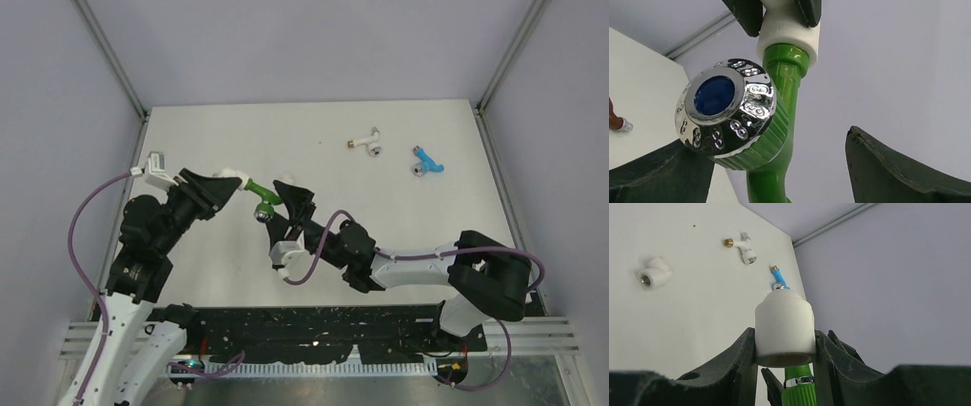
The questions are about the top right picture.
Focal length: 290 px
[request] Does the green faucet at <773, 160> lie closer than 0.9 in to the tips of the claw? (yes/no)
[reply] no
